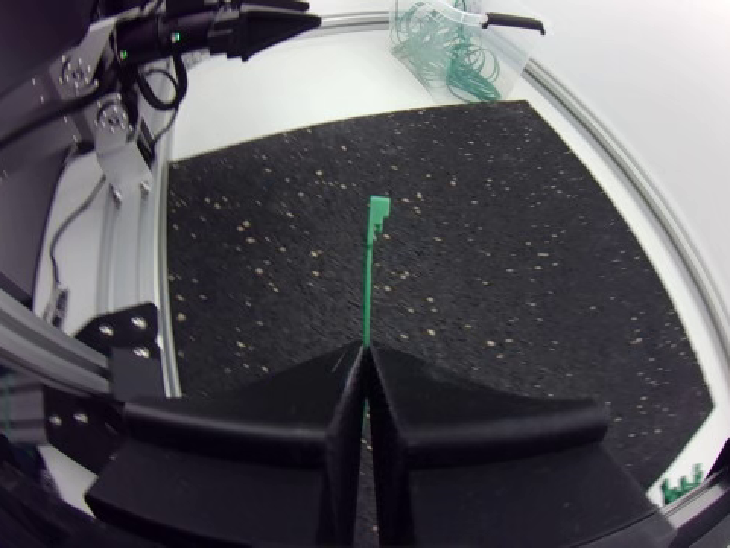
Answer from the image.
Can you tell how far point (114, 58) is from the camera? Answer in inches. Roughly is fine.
8

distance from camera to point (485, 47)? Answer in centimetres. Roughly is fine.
42

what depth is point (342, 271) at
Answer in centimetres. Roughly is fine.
34

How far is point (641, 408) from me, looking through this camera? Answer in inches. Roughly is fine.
11

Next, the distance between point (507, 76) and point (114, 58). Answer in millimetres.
549

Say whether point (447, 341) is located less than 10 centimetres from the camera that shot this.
No

